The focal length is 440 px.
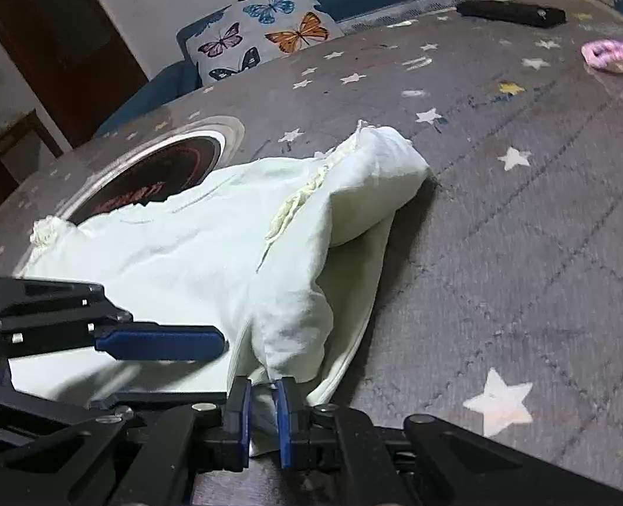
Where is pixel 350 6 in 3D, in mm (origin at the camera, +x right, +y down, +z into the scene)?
(199, -1091, 1705)

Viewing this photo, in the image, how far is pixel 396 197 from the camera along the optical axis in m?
0.216

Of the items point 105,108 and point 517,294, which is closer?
point 517,294

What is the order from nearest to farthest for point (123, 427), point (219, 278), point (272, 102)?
point (123, 427)
point (219, 278)
point (272, 102)

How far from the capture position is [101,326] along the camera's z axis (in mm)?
185

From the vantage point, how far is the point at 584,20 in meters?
0.375

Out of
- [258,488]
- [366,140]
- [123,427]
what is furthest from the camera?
[366,140]

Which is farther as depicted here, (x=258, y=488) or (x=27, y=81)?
(x=27, y=81)

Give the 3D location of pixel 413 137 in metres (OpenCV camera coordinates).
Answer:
(0.074, -0.083, 0.300)

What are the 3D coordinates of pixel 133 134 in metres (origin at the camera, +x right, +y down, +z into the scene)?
(-0.294, -0.204, 0.673)

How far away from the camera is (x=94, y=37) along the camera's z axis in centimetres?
228.0

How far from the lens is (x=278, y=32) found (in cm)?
160.8

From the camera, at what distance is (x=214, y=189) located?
1.088 feet

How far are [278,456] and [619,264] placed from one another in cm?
16.9

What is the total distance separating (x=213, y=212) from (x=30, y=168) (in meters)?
3.366

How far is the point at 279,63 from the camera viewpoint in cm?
62.1

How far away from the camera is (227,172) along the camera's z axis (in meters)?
0.343

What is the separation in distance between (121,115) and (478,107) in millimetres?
1687

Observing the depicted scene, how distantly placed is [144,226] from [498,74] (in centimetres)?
33.4

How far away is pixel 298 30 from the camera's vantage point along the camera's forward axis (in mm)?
1596

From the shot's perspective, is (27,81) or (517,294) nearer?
(517,294)

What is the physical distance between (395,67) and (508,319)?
34.1cm

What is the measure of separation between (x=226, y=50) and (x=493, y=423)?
1.822 metres
